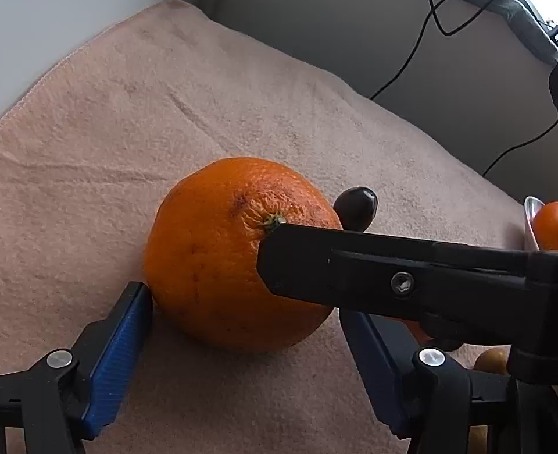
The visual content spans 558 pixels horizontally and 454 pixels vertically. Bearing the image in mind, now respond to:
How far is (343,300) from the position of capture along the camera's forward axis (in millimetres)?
79

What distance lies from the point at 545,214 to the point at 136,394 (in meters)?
0.38

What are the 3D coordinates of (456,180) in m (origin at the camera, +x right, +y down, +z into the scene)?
(0.174, -0.041, 0.316)

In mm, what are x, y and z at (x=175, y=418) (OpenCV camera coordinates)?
(-33, 66, 105)

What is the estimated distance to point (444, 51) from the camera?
0.39 meters

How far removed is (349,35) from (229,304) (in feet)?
1.35

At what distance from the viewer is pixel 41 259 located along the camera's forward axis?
0.362 ft

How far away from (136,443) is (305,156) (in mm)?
183

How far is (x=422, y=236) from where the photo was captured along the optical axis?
0.787 feet

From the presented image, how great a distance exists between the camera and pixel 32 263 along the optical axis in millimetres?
107

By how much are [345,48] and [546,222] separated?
31.9 centimetres

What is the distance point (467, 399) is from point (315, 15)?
0.45 m

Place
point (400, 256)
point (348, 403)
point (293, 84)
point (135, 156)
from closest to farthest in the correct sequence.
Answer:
point (400, 256)
point (348, 403)
point (135, 156)
point (293, 84)

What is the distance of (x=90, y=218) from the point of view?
0.13 meters

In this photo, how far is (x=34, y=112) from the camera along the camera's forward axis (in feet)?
0.45

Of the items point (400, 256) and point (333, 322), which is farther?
point (333, 322)

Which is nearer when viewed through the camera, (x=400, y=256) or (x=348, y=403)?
(x=400, y=256)

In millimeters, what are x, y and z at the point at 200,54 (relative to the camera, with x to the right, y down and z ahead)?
(-56, -126, 235)

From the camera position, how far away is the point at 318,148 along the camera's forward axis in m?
0.23

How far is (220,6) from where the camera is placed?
398mm

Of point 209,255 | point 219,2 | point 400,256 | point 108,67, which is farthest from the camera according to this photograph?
point 219,2

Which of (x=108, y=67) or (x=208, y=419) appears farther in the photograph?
(x=108, y=67)

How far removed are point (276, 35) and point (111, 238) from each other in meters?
0.39
